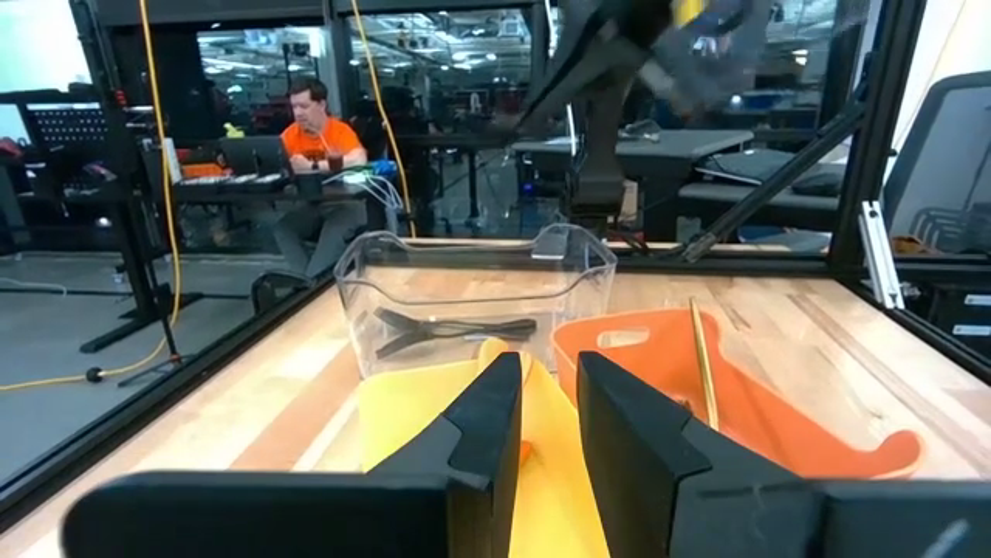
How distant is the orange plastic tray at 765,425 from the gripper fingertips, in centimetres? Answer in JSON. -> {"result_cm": 31.1}
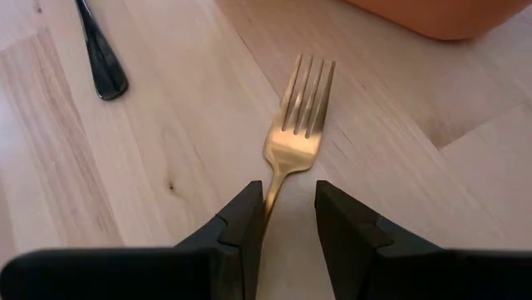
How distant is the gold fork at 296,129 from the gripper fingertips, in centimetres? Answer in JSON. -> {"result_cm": 3.2}
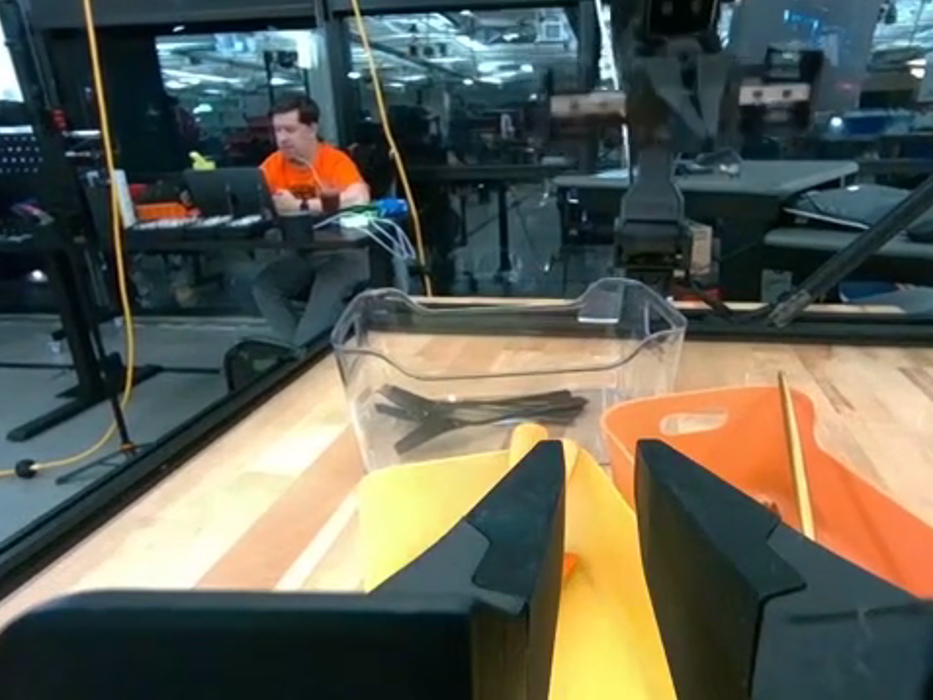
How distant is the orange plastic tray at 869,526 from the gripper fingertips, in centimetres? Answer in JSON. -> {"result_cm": 31.3}
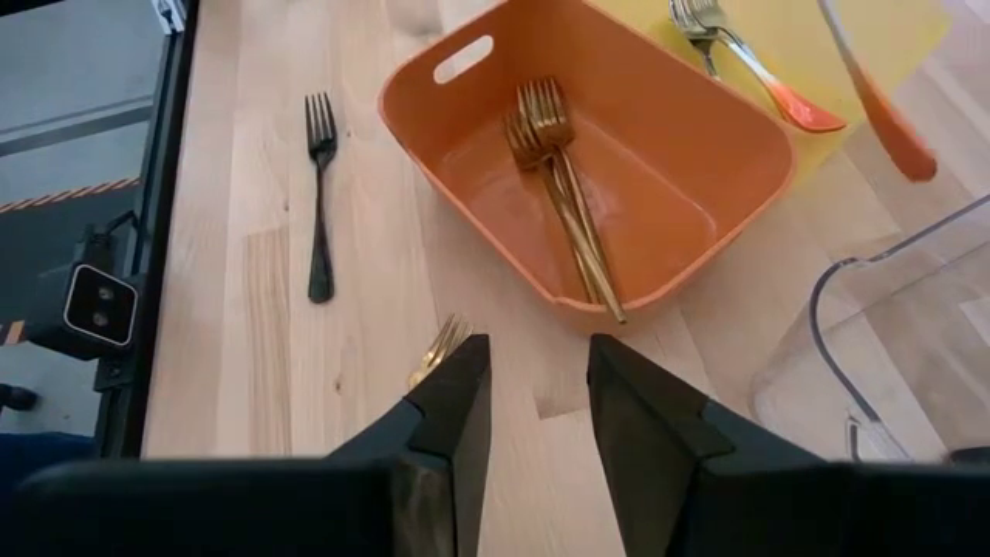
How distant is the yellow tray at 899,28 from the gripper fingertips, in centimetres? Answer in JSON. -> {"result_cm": 34.5}
